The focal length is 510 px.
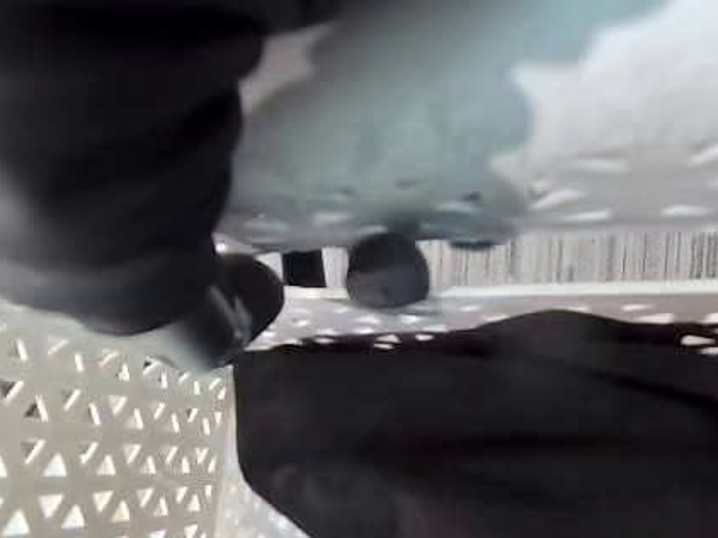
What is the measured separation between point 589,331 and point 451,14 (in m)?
0.113

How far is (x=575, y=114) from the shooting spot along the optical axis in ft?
0.210

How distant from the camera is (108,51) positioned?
4.2 centimetres

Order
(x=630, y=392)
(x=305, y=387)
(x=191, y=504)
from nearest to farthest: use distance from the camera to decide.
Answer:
(x=630, y=392) → (x=305, y=387) → (x=191, y=504)

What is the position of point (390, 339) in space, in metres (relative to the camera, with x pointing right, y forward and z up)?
(0.010, 0.167, -0.023)

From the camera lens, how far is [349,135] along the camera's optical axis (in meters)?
0.073

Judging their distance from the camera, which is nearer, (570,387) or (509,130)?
(509,130)

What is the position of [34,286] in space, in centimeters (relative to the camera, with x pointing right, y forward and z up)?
(-3.9, 6.0, -0.2)

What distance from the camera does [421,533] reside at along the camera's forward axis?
0.138 metres

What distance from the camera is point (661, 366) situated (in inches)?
5.48

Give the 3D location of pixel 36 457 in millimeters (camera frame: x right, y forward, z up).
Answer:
(-93, 143, -54)

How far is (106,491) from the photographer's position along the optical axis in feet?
0.541

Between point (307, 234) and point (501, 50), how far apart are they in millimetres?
49

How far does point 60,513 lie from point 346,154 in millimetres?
148

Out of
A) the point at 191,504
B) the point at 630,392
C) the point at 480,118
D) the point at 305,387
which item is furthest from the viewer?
the point at 191,504

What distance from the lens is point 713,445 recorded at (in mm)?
131

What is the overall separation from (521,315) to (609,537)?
2.41 inches

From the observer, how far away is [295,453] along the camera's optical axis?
0.162 m

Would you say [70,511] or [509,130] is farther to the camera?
[70,511]

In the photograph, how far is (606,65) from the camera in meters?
0.060

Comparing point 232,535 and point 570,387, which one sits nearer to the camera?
point 570,387

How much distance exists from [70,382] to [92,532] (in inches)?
2.05

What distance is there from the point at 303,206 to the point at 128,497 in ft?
0.469
